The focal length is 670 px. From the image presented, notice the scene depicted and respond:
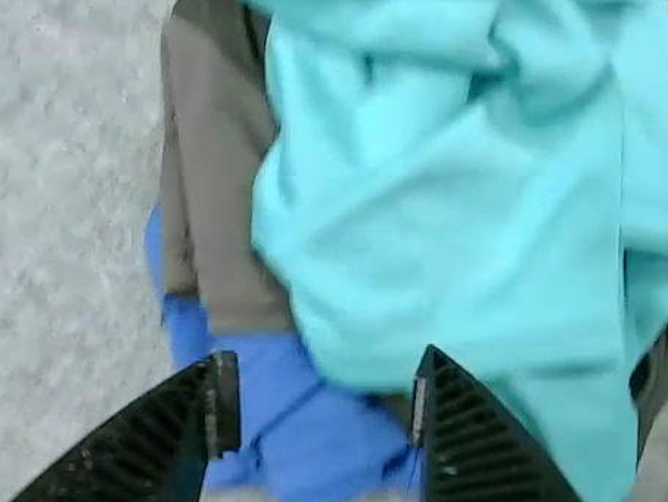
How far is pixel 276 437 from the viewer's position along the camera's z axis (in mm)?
225

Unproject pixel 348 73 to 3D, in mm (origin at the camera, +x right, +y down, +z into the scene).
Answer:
(5, -57, 218)

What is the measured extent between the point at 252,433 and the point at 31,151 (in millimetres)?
137

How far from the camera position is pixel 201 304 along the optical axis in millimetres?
233

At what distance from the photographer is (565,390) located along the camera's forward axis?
0.709 feet

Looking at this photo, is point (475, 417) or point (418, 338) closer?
point (475, 417)

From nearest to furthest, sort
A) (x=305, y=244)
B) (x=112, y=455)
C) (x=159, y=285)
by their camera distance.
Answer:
1. (x=112, y=455)
2. (x=305, y=244)
3. (x=159, y=285)

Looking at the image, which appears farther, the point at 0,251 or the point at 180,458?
the point at 0,251

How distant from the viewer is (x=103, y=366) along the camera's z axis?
0.245 m

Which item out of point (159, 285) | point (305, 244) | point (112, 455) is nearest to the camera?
point (112, 455)

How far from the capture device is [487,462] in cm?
10.1

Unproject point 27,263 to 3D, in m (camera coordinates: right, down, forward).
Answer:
(-0.117, 0.005, 0.246)

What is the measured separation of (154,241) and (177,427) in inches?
6.01

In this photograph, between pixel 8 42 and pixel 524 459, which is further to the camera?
pixel 8 42

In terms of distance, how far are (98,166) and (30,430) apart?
0.338 ft

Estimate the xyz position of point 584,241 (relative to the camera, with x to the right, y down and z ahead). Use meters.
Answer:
(0.077, -0.003, 0.219)

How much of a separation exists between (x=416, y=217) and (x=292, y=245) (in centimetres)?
3.9

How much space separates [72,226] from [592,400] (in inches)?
7.50

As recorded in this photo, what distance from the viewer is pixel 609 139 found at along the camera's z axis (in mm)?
222

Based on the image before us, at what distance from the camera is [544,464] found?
10.2 cm

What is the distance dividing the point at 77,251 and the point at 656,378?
219mm

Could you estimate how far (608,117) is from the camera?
223mm

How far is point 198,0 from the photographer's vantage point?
0.793 ft
